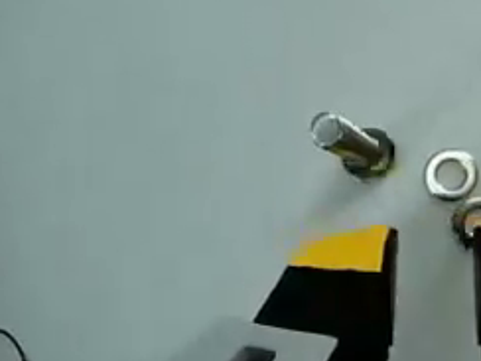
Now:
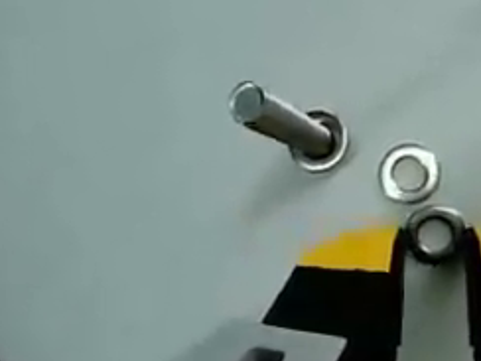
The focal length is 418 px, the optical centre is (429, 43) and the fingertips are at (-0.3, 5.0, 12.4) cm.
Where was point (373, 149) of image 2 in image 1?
[417, 155]
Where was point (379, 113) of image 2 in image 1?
[417, 123]
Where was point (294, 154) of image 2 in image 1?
[347, 166]
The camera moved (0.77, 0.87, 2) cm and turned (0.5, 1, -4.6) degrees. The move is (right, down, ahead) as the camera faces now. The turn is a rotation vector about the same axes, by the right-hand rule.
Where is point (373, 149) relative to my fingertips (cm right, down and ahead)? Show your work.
In image 1: (417, 155)
Lens distortion: small
With the camera's turn undone = (417, 155) rotated by (-0.5, -1, 4.6) degrees = (401, 157)
Disparity in x = 401 - 373 = 28 px
Pixels from centre = 401 - 429 = -28 px
Depth = (focal length * move right - pixels from centre * move ahead) / disparity = (418 * 0.77 - (-28) * 2) / 28 = (321.86 - (-56)) / 28 = 377.86 / 28 = 13.5 cm
Right of the camera = (x - centre x) * depth / focal length = (373 - 429) * 13.5 / 418 = -1.8 cm
Down from the camera = (y - centre y) * depth / focal length = (149 - 43) * 13.5 / 418 = 3.4 cm
From the fingertips = (right, down, depth) - fingertips = (-1.8, 3.4, 13.5) - (-0.3, 5.0, 12.4) = (-1.5, -1.6, 1.1) cm
If I closed now, would that point be between the fingertips? maybe
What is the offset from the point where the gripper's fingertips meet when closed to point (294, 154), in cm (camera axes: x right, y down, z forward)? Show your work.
In image 1: (347, 166)
Lens distortion: too large to triangulate
Depth: about 13.2 cm
Right of the camera: about -4.5 cm
Down from the camera: about 3.8 cm
From the fingertips = (right, down, depth) - fingertips = (-4.5, 3.8, 13.2) - (-0.3, 5.0, 12.4) = (-4.2, -1.2, 0.8) cm
If I closed now, would that point be between the fingertips? maybe
